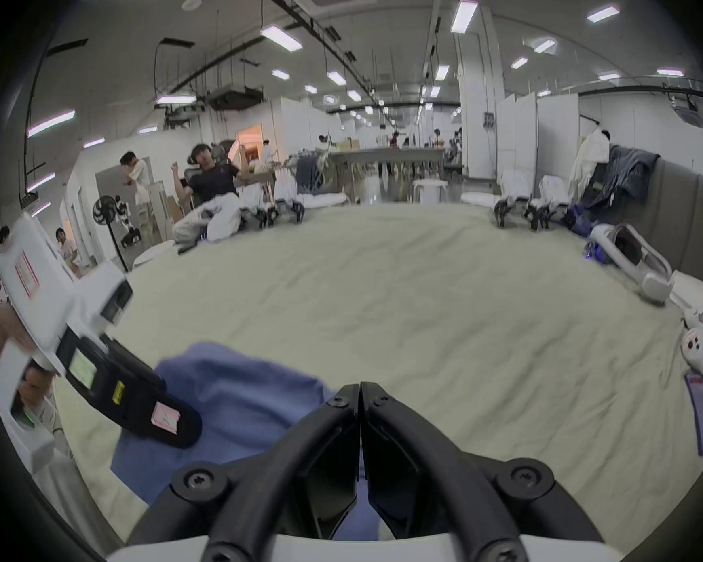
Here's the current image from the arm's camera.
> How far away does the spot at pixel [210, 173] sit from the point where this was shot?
about 173.7cm
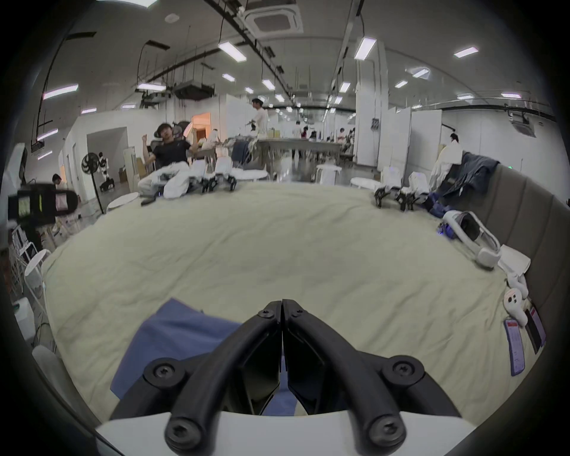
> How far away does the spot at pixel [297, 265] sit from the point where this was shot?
about 34.4cm
